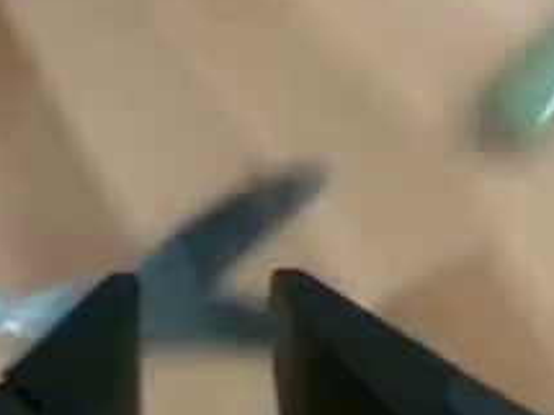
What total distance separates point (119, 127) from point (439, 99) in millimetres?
95

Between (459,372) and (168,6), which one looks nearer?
(459,372)

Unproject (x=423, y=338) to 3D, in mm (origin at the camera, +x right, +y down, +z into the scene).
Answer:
(36, 33, 227)

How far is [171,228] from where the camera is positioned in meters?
0.235

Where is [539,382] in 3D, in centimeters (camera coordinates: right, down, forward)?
(6.3, 4.3, 22.4)

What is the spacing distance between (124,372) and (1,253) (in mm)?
162

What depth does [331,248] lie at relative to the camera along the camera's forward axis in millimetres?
236

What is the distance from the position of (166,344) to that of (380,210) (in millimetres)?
71

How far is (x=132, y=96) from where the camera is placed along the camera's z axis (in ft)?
0.830

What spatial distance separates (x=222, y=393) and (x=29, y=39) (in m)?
0.128

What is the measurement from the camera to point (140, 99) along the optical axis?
253 mm

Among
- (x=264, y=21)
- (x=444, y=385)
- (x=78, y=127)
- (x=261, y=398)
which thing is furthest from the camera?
(x=264, y=21)

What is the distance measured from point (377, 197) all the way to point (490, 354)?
5.1 centimetres

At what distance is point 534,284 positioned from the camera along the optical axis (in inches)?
9.27

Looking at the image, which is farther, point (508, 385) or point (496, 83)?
point (496, 83)

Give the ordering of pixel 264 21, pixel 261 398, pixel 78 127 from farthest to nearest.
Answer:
pixel 264 21 > pixel 78 127 > pixel 261 398

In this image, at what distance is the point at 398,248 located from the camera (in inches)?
9.34

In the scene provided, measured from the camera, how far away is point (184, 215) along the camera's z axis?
9.32 inches

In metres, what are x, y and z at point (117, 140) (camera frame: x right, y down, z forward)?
(-0.048, -0.020, 0.246)

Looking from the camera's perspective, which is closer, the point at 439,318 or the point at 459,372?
the point at 459,372

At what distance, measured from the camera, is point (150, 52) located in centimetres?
26.1

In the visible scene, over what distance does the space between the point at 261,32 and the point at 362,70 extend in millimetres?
34

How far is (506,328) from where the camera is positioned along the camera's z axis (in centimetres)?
23.0
